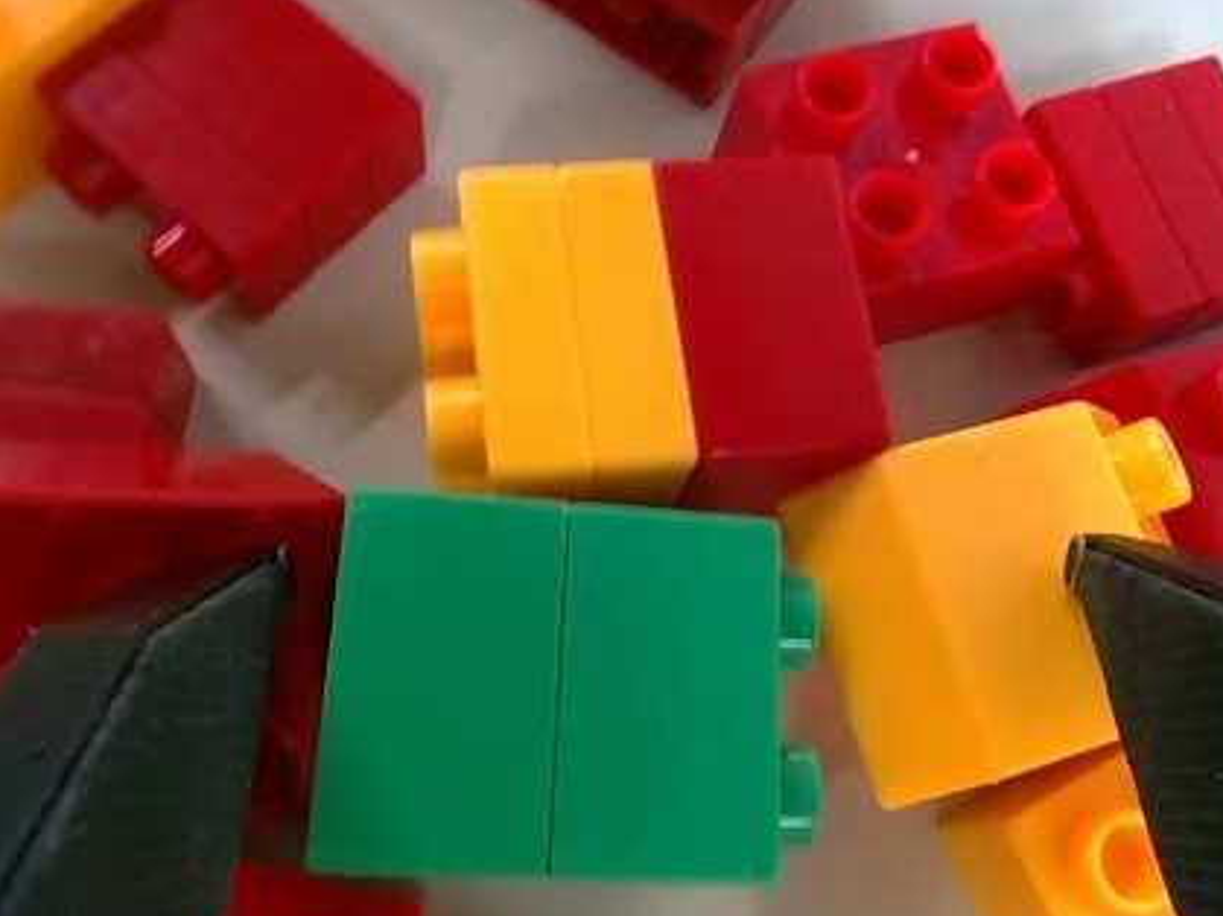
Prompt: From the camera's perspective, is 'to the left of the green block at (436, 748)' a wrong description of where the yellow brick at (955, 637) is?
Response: yes

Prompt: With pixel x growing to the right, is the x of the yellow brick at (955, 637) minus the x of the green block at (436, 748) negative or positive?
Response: positive

